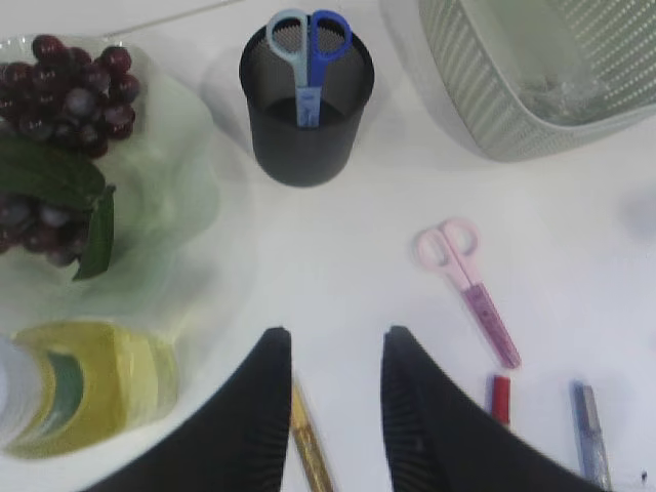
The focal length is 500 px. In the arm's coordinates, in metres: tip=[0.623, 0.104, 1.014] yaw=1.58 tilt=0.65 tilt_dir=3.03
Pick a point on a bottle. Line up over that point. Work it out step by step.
Bottle: at (83, 381)
Spot straight below the gripper: (299, 369)
Offset right in the picture: about -0.093 m
Offset up in the picture: about -0.007 m
Picture right, in the arm's axes = (cos(yaw), sin(yaw)) = (cos(1.58), sin(1.58)) = (-0.009, 1.000)
Picture up, in the arm's axes = (-sin(yaw), cos(yaw)) = (-1.000, -0.009)
Move = offset right * picture right + offset up * picture up = -0.093 * (-0.009, 1.000) + (-0.007) * (-1.000, -0.009) = (0.008, -0.093) m
Goal = tip + move = (0.623, 0.104) + (0.008, -0.093) = (0.631, 0.011) m
Distance to move = sqrt(0.008^2 + (-0.093)^2) = 0.093 m
Lined up to begin with (within 0.02 m)? 0.093 >= 0.02, so no
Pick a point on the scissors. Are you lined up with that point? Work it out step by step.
Scissors: at (311, 62)
Spot straight below the gripper: (299, 369)
Offset right in the picture: about -0.001 m
Offset up in the picture: about 0.172 m
Picture right, in the arm's axes = (cos(yaw), sin(yaw)) = (cos(1.58), sin(1.58)) = (-0.009, 1.000)
Picture up, in the arm's axes = (-sin(yaw), cos(yaw)) = (-1.000, -0.009)
Move = offset right * picture right + offset up * picture up = -0.001 * (-0.009, 1.000) + 0.172 * (-1.000, -0.009) = (-0.172, -0.003) m
Goal = tip + move = (0.623, 0.104) + (-0.172, -0.003) = (0.451, 0.101) m
Distance to move = sqrt((-0.172)^2 + (-0.003)^2) = 0.172 m
Lined up (within 0.02 m)? 0.172 >= 0.02, so no
